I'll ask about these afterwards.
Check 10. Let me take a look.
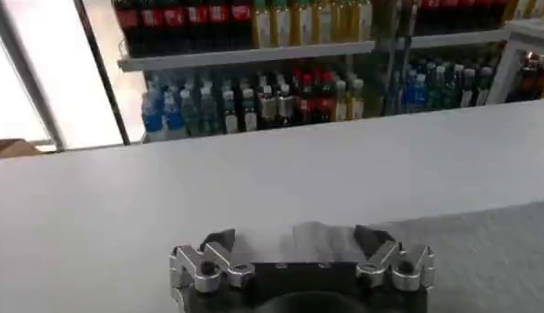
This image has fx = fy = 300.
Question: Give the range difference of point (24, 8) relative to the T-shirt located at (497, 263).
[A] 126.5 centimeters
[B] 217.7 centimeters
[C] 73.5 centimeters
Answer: A

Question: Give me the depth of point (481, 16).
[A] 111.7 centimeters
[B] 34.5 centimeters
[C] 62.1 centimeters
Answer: A

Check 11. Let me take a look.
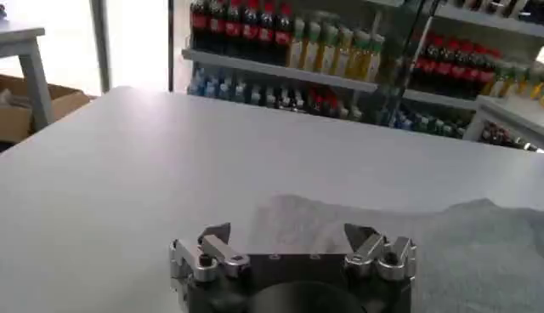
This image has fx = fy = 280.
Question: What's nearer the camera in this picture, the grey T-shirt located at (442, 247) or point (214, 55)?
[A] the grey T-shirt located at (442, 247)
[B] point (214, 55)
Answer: A

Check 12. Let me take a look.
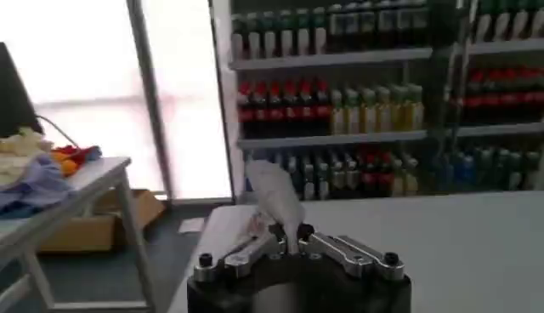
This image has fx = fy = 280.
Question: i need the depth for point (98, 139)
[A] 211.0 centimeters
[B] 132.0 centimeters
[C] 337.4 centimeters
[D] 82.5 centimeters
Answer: A

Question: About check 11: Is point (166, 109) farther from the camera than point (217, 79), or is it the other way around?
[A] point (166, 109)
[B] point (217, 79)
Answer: B

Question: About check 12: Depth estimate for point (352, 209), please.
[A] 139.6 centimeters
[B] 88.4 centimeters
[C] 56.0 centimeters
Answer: C

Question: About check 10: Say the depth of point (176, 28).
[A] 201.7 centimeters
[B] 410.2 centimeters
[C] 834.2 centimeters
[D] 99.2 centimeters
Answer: D

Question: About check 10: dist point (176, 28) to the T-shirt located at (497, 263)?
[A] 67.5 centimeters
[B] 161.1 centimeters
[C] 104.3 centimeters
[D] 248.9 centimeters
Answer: C

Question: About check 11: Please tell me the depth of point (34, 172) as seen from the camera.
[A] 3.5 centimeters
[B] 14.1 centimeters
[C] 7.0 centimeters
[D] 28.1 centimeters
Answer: D

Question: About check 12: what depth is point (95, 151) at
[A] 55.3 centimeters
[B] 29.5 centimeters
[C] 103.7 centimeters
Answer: C

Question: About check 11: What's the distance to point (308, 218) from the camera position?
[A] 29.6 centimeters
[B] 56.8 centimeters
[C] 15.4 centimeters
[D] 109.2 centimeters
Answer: A

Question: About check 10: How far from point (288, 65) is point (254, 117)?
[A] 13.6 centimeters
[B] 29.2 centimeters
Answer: B

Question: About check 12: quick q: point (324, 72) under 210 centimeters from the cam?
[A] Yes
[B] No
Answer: A

